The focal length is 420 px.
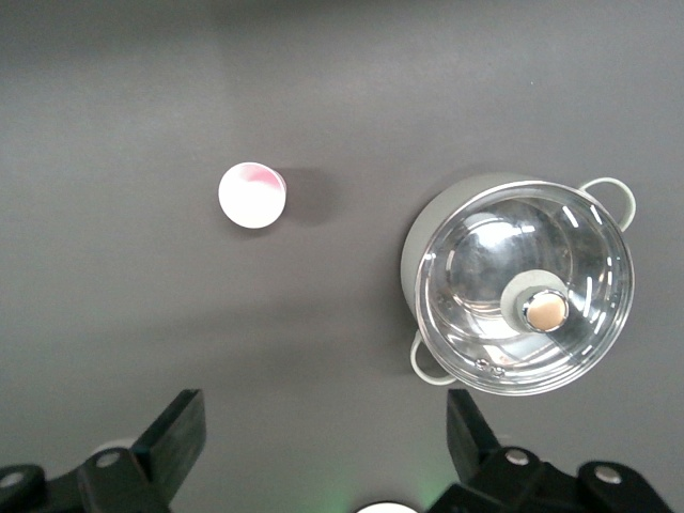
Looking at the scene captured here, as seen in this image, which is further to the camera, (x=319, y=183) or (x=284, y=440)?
(x=284, y=440)

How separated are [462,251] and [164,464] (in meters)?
0.445

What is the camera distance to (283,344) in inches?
24.15

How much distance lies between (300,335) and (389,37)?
419mm

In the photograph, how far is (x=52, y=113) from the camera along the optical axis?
0.542 m

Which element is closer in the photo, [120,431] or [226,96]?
[226,96]

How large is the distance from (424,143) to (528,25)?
0.190 m

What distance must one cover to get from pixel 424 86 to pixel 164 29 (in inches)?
13.33

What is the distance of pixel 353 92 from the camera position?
0.533 m

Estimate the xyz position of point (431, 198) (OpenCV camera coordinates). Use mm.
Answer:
(117, -81, 563)

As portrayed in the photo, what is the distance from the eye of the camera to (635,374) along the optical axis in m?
0.618

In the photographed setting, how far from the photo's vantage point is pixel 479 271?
1.709ft

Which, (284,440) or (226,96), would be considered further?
(284,440)

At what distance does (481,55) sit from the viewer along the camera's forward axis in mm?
520

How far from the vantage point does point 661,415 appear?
633 millimetres

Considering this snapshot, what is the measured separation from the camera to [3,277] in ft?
1.947

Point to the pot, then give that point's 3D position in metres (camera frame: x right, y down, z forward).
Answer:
[524,282], at (0.182, 0.025, 0.418)

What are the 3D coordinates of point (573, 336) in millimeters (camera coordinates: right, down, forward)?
(276, 94, 496)

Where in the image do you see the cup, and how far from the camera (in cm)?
(252, 193), 52.4 cm
